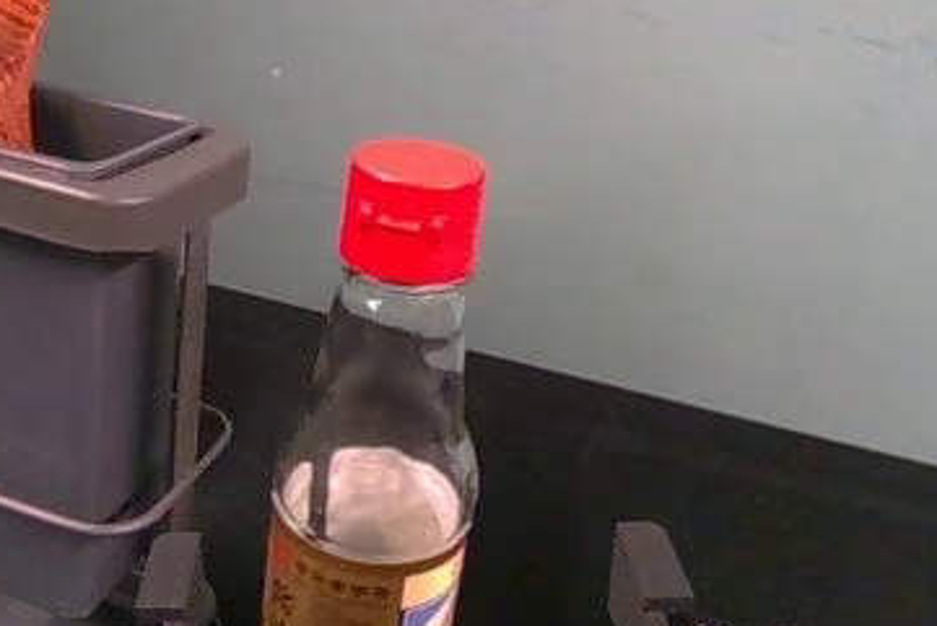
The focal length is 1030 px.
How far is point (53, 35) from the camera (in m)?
0.883
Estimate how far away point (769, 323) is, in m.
0.765
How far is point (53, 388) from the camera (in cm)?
22.8
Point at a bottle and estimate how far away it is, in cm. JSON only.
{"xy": [377, 474], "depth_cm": 22.1}
